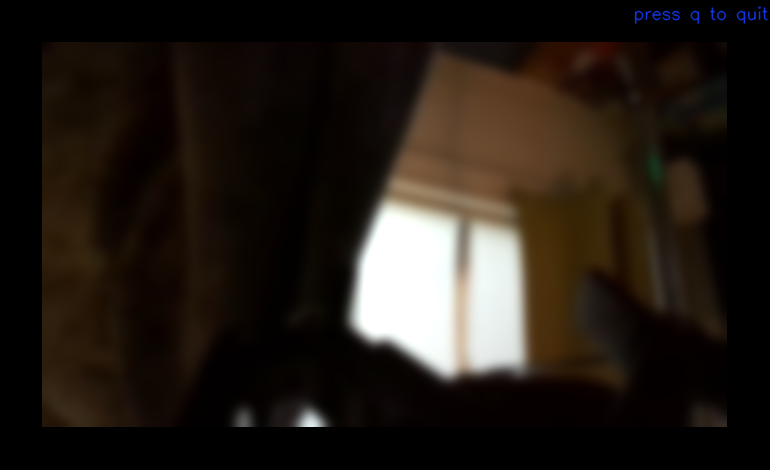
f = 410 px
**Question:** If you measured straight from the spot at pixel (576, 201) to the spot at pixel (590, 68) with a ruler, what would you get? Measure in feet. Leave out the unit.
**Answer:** 2.2

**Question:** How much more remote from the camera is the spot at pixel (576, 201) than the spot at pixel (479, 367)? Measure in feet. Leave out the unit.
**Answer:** 0.6

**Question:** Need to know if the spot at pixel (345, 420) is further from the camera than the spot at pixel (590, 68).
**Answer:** no

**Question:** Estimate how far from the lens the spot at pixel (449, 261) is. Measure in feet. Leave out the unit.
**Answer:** 4.2

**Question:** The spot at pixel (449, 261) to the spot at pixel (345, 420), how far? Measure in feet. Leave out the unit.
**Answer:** 4.0

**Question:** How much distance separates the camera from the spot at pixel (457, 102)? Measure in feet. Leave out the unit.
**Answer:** 5.3

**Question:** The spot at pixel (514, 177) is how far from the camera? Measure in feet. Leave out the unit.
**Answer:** 5.0

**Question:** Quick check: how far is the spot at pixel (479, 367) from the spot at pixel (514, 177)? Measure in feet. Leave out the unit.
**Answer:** 2.4

